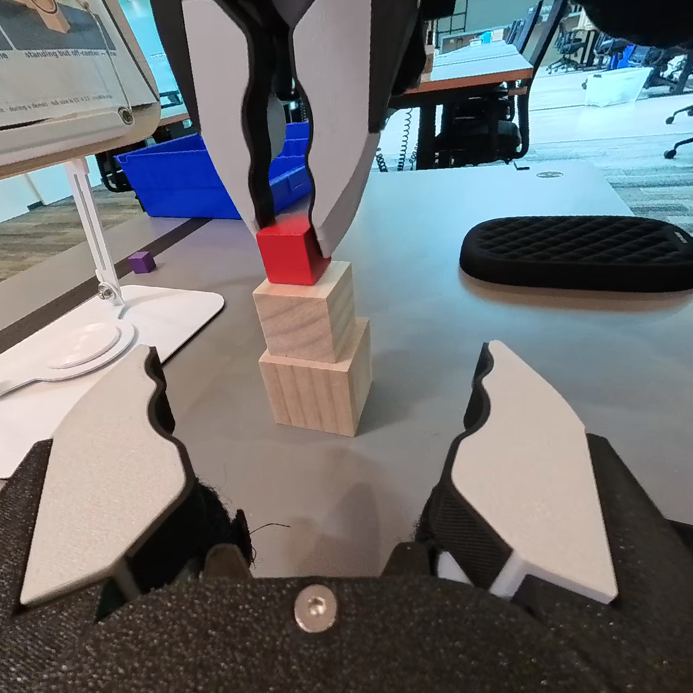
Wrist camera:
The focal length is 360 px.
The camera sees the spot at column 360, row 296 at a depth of 342mm.
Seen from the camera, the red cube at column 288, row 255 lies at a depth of 165mm.
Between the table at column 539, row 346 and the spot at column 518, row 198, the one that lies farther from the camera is the spot at column 518, row 198.
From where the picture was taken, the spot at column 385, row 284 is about 355mm away.
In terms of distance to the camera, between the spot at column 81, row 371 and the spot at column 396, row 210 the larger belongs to the spot at column 396, row 210.
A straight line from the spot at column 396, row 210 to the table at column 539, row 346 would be 333mm long.
